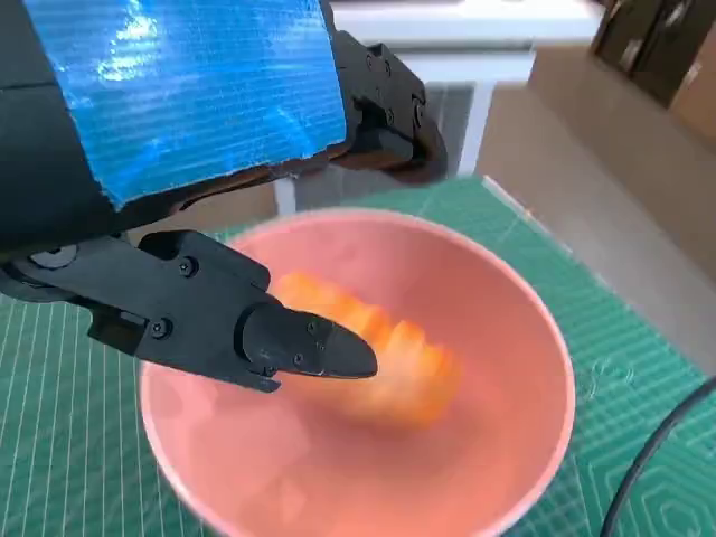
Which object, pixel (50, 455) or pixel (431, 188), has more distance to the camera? pixel (431, 188)
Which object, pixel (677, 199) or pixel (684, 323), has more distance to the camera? pixel (677, 199)
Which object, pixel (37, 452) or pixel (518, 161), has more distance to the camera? pixel (518, 161)
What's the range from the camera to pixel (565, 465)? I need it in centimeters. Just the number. 26.4
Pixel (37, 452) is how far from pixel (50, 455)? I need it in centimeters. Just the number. 0.9
